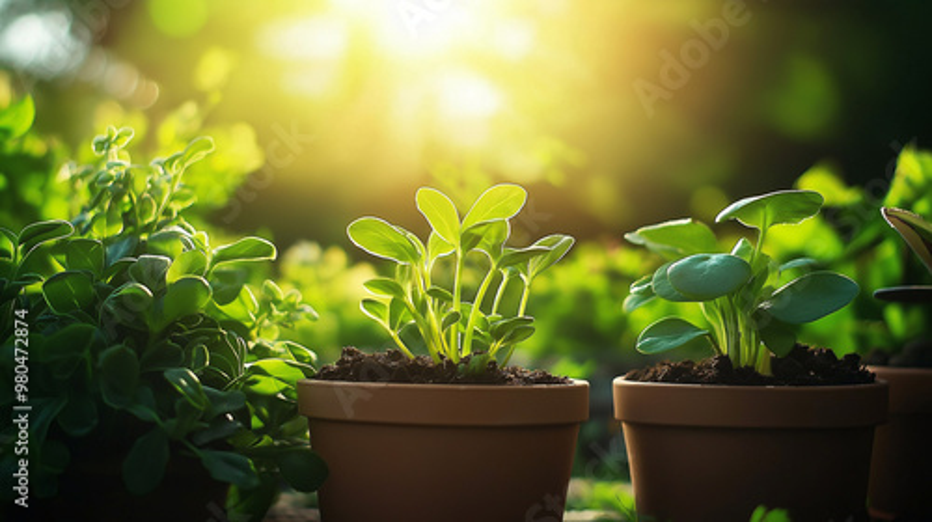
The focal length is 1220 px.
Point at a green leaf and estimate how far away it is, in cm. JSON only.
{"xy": [774, 209], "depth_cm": 62.1}
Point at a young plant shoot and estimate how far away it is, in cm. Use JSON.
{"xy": [737, 284], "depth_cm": 57.0}
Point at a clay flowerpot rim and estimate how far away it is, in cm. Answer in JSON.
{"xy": [444, 401], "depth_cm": 57.6}
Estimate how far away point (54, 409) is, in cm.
54.9
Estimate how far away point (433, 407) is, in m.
0.576
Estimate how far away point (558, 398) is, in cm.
59.1
